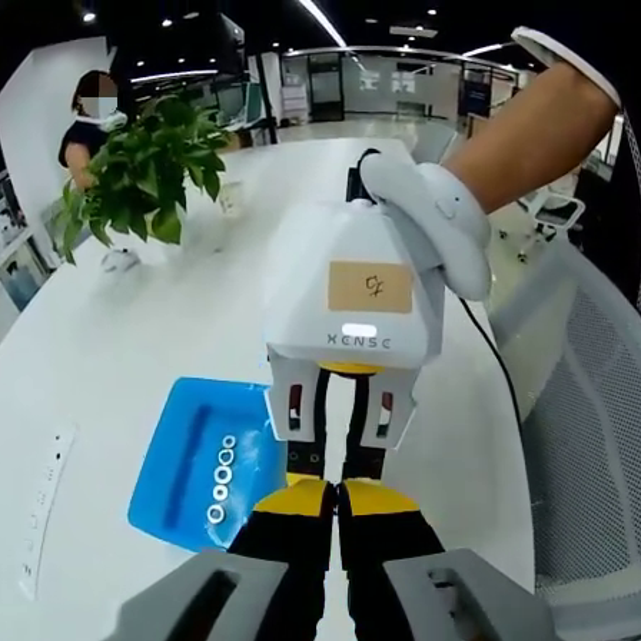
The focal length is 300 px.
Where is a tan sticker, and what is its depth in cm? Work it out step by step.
Position in the image: (361, 286)
Endpoints: (330, 285), (411, 288)
Size in the image = sqrt((411 - 330)^2 + (288 - 285)^2) = 81 px
Actual size: about 2.5 cm
Depth = focal length * actual size / size in the image = 300 * 2.5 / 81 = 9.3 cm
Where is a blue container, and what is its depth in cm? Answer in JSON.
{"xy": [208, 414], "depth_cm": 31.8}
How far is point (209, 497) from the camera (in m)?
0.255
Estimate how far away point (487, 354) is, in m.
0.355
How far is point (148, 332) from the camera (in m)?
0.422
